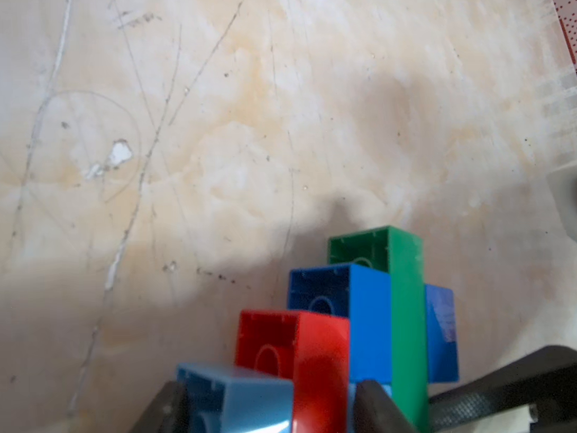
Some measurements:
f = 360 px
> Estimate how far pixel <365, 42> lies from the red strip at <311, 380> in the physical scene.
around 7 inches
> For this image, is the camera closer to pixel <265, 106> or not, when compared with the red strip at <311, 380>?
no
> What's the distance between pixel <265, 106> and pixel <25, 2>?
around 3 inches
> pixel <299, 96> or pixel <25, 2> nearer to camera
pixel <25, 2>
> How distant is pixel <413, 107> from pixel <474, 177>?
around 3 inches
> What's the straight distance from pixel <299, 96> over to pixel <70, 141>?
around 4 inches
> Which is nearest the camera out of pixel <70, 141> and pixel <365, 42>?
pixel <70, 141>
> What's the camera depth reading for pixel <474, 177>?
around 10 inches
